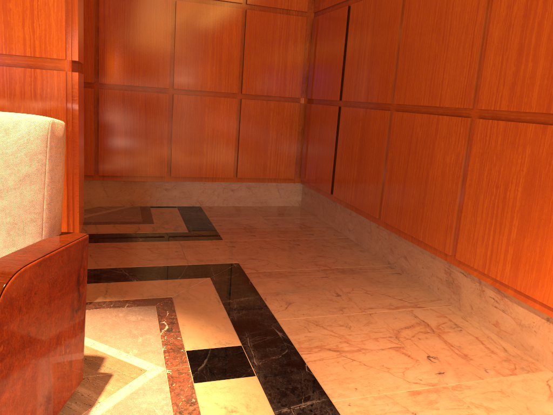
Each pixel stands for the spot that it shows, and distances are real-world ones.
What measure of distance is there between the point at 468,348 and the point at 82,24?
7.77 feet

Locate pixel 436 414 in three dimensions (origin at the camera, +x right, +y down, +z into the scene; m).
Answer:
(0.57, 0.81, 1.72)

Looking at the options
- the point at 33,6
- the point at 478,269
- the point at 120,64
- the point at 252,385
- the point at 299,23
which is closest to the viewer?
the point at 252,385

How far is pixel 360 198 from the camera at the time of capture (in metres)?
3.62

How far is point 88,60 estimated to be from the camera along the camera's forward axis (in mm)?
4030

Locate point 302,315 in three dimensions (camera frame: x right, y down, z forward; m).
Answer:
(0.13, 0.65, 2.43)

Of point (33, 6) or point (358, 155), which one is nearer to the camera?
point (33, 6)

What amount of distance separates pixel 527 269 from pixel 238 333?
133cm

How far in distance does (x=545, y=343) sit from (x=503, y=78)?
122 cm

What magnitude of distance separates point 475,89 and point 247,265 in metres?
1.70

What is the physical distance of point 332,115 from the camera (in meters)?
4.10

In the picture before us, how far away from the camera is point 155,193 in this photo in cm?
447

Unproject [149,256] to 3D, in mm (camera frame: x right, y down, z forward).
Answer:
(-830, 448, 3125)

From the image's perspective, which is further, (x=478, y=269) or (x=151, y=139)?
(x=151, y=139)

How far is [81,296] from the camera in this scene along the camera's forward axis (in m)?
1.63

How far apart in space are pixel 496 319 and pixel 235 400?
1407 millimetres

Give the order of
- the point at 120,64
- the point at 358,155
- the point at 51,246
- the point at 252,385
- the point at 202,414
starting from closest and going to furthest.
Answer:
the point at 51,246
the point at 202,414
the point at 252,385
the point at 358,155
the point at 120,64

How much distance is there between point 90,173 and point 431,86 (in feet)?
9.66

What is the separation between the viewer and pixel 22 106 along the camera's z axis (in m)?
2.01

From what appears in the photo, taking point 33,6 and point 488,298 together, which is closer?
point 33,6

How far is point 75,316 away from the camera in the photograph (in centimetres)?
159

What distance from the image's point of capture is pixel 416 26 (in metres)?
2.96

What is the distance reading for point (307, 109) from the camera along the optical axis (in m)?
4.65
